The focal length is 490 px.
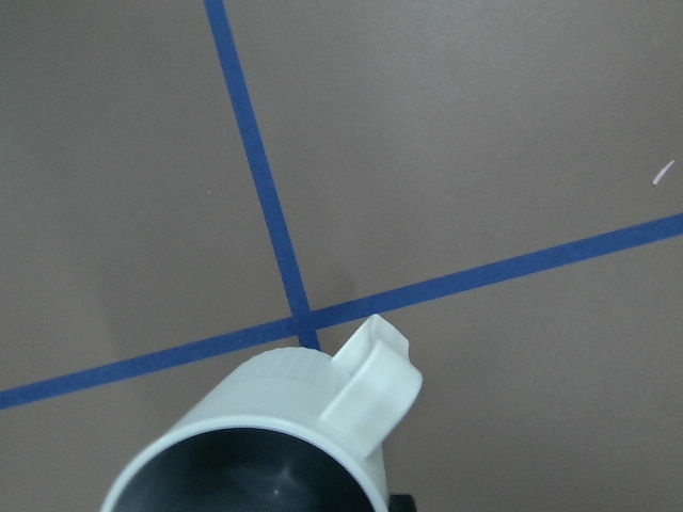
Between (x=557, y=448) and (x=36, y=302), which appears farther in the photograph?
(x=36, y=302)

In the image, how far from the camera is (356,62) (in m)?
0.25

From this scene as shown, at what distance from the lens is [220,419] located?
0.15 meters

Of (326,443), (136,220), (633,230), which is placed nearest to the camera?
(326,443)

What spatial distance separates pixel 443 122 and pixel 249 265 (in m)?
0.12

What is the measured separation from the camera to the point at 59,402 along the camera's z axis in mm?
267

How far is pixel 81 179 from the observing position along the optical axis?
0.872 ft

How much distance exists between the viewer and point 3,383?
0.27 meters

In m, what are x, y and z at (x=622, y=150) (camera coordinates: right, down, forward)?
(0.136, -0.051, 0.240)

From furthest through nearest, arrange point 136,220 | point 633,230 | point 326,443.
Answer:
point 136,220 > point 633,230 > point 326,443

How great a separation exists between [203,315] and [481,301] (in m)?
0.14

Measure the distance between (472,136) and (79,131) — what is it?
0.681 ft

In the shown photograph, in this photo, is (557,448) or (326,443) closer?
(326,443)

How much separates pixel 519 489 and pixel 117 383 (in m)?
0.21

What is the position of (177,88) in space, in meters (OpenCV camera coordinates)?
(-0.087, -0.088, 0.261)

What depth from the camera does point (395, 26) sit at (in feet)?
0.82

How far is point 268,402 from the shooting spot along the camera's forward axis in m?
0.16

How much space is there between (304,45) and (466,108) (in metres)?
0.09

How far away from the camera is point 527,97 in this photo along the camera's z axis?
24.4 centimetres

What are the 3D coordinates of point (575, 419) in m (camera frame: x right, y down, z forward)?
(0.115, 0.081, 0.242)

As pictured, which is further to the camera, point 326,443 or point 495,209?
point 495,209

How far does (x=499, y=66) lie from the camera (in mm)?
246

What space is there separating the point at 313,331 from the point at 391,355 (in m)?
0.09
